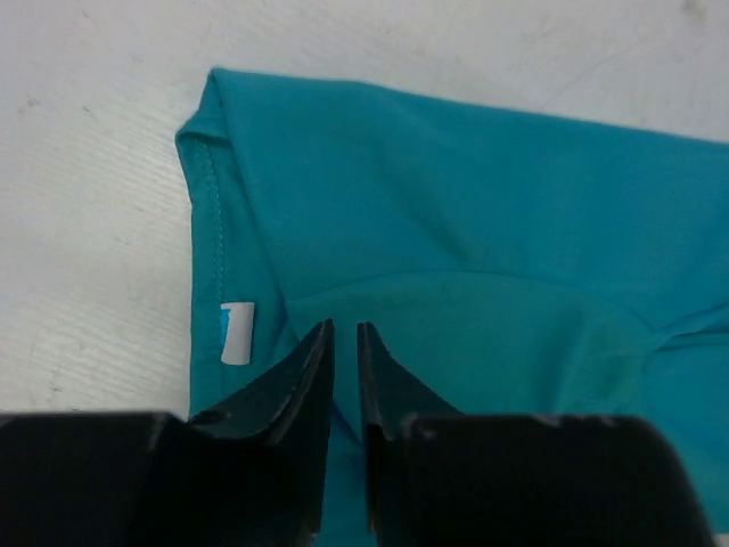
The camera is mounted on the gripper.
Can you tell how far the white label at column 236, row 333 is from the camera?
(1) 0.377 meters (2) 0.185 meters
2
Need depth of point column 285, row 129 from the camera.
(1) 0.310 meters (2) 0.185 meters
2
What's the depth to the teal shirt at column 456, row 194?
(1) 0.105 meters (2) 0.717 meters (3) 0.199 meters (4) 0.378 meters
3
